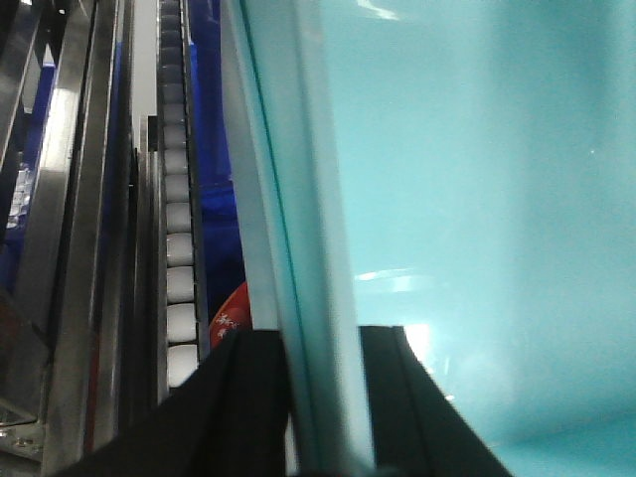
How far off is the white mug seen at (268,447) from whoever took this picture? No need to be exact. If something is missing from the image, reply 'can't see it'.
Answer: can't see it
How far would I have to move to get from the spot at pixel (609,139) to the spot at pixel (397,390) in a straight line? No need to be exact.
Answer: Approx. 204 mm
